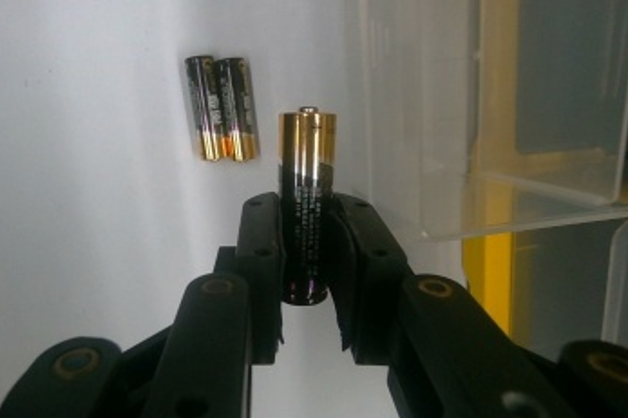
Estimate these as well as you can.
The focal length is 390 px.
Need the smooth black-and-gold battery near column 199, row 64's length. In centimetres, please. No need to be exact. 5 cm
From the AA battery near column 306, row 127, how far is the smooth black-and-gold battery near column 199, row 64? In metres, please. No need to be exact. 0.12 m
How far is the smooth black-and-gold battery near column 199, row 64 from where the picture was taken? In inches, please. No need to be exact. 7 in
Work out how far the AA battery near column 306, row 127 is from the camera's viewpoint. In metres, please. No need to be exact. 0.09 m
